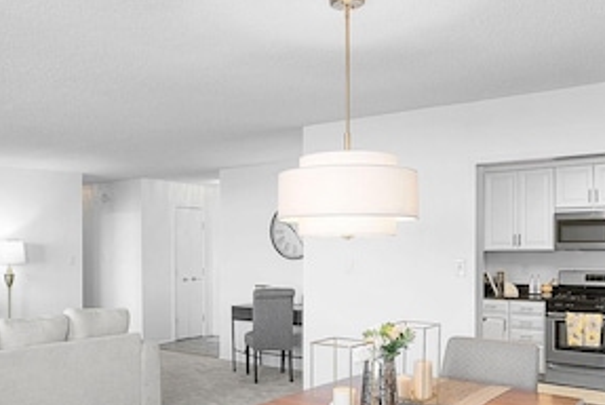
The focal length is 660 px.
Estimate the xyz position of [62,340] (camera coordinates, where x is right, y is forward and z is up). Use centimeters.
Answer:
(-172, 450, -99)

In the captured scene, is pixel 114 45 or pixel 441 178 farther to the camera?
pixel 441 178

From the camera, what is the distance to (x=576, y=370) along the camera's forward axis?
231 inches

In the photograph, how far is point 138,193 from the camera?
8.94m

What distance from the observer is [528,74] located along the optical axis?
3.93m

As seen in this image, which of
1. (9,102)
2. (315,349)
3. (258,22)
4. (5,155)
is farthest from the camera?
(5,155)

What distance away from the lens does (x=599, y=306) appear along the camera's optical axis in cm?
598

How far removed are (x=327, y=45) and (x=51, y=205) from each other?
5696 millimetres

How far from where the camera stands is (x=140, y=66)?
3528mm

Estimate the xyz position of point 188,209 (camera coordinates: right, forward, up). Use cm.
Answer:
(-171, 969, -12)

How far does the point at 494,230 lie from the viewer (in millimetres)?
6639

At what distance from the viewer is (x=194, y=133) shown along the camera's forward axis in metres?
5.55

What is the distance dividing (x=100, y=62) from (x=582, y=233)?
4535 millimetres

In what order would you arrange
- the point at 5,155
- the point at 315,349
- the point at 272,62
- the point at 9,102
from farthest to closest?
the point at 5,155 → the point at 315,349 → the point at 9,102 → the point at 272,62

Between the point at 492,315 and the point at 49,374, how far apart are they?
4.13m

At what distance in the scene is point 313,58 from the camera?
348cm

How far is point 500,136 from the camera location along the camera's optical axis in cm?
448

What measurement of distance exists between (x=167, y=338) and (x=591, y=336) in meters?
5.61

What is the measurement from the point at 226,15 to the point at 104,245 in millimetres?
7247

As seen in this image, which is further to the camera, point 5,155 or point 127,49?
point 5,155

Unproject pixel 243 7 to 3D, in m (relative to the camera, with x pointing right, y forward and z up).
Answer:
(-0.25, 2.72, 0.78)

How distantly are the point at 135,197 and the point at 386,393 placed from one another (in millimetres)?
7063

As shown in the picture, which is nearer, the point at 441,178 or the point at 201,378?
the point at 441,178
